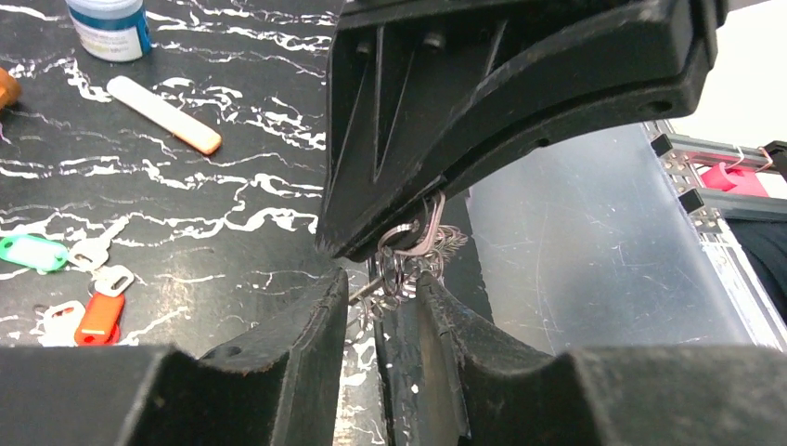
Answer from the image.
Would the green key at (36, 253) be left of centre in a horizontally flipped copy of this image? Answer in JSON.
Answer:
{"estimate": "no"}
Dragging the red-headed key at (96, 332) to the right in the image: toward the centre or away from the centre? Answer in JSON.
Answer:
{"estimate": "toward the centre"}
